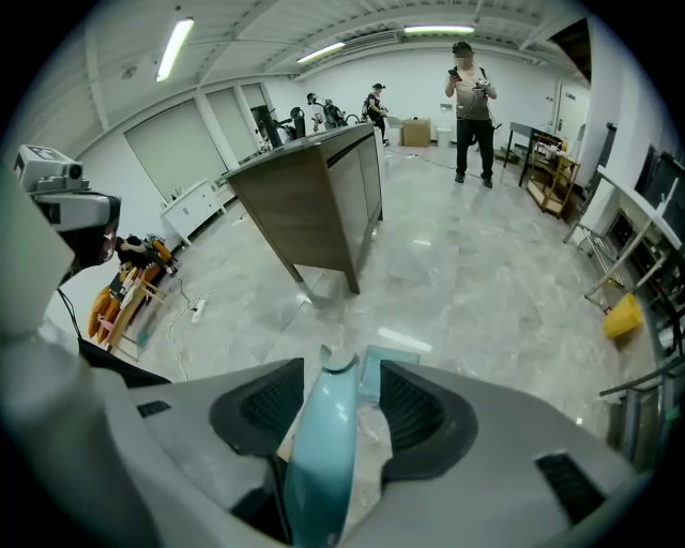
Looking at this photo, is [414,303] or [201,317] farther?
[201,317]

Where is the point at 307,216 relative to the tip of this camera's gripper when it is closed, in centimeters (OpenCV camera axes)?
(-12.6, -29.5, 45.7)

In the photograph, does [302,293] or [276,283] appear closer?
[302,293]

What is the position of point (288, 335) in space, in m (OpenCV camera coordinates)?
(-0.301, 0.286, 0.835)

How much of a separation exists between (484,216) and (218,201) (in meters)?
3.823

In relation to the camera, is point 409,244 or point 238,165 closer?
point 409,244

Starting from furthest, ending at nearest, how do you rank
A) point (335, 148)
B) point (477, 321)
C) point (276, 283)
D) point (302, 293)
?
point (276, 283), point (302, 293), point (477, 321), point (335, 148)

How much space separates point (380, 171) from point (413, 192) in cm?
84.2

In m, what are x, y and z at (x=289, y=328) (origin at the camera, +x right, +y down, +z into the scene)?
(-0.302, 0.252, 0.862)

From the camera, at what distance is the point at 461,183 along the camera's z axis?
147.4cm

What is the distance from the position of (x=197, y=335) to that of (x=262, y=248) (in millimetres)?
923

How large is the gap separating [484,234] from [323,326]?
1.293 m

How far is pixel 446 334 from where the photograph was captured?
0.666m

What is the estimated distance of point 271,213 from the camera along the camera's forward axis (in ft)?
1.989

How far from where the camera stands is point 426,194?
4.679ft

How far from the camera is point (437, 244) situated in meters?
1.001

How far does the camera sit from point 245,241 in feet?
5.229

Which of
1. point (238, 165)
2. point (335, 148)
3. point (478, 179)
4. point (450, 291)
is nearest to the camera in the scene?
point (335, 148)

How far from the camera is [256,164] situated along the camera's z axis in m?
0.401

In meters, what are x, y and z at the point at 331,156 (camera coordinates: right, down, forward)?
(-0.037, -0.371, 0.407)

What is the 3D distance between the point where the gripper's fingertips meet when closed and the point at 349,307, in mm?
761

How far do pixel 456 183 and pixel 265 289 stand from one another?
224.0cm

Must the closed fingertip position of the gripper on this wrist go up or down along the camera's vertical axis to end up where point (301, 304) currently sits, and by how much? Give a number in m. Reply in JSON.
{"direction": "down", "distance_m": 0.076}

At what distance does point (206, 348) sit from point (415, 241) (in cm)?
164.4

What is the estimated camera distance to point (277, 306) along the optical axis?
967mm

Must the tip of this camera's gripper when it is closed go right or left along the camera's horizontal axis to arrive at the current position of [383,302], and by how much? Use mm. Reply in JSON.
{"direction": "right", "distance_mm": 217}

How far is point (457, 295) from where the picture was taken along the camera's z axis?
0.760m
